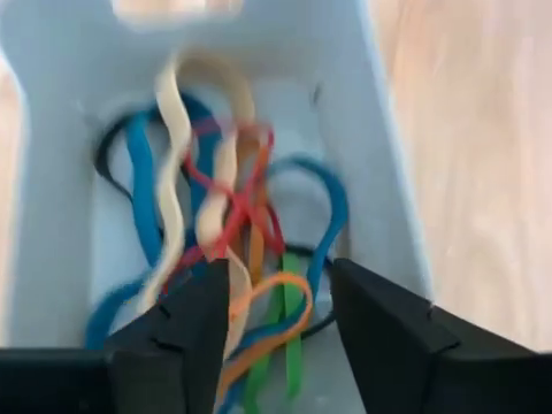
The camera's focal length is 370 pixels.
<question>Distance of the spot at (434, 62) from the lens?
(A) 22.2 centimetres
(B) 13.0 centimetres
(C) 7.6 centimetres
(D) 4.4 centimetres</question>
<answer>(A)</answer>
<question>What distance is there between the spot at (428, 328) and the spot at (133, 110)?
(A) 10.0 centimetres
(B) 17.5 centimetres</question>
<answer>(B)</answer>
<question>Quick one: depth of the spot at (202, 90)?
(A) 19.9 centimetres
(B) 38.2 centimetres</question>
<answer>(A)</answer>
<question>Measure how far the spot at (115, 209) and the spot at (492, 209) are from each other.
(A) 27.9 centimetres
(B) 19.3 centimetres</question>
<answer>(B)</answer>
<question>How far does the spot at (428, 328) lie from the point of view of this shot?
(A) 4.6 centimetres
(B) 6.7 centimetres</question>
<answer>(B)</answer>
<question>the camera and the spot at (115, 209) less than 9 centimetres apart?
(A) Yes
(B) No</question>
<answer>(B)</answer>
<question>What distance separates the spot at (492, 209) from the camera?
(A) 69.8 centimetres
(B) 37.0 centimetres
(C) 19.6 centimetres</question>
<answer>(C)</answer>
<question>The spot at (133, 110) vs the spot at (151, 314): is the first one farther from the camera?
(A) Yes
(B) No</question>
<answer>(A)</answer>
